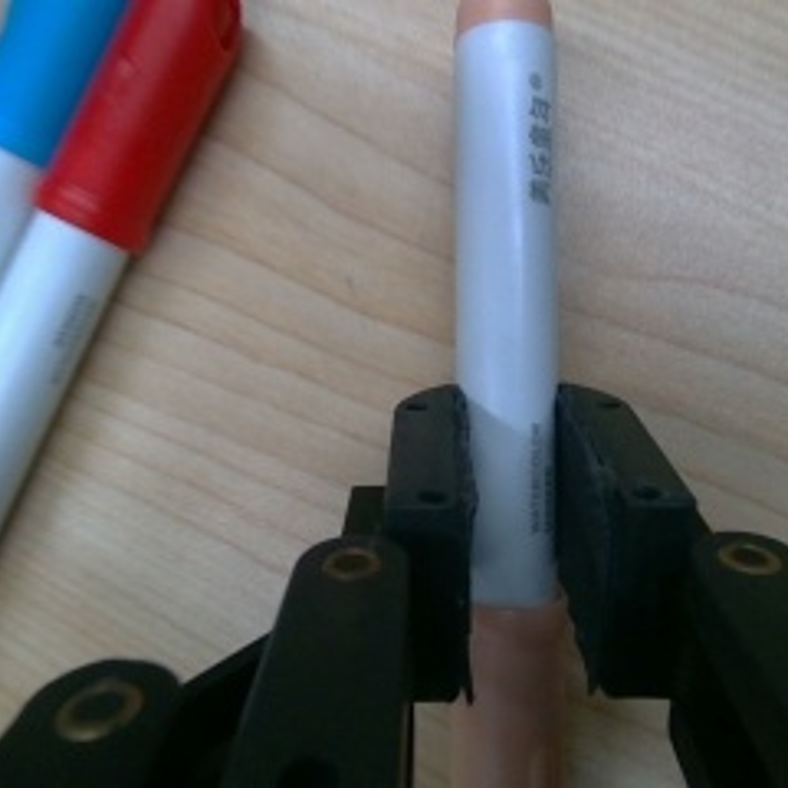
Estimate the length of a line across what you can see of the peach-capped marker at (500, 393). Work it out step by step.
Real span ≈ 1.1 cm
Endpoints: (466, 393), (554, 394)
Span in the image = √((554 − 466)² + (394 − 393)²) = 88 px
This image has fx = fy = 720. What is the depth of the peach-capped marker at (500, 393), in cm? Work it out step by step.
Depth = focal length × real span ÷ span in the image = 720 × 1.1 ÷ 88 = 9.0 cm
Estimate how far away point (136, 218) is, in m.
0.11
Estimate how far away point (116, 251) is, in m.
0.11
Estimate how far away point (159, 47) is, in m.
0.11
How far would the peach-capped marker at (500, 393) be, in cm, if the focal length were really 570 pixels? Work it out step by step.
Depth = focal length × real span ÷ span in the image = 570 × 1.1 ÷ 88 = 7.1 cm
